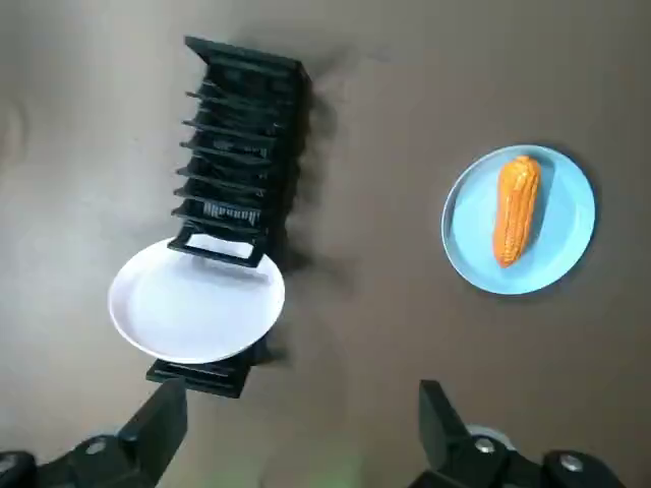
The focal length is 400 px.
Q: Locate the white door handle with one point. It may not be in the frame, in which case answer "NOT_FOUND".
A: NOT_FOUND
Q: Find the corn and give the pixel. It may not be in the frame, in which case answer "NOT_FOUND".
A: x=516, y=208
